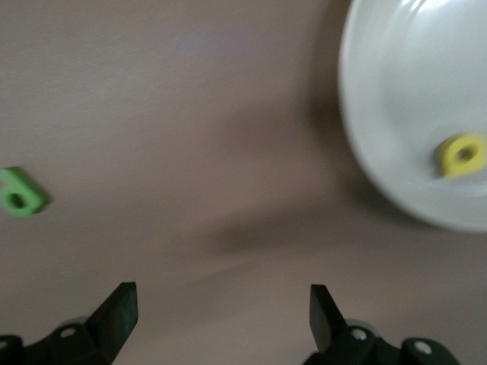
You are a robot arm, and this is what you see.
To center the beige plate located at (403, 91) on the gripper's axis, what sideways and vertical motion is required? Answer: Right 10.7 cm and up 11.3 cm
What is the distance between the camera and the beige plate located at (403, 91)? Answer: 17.7 cm
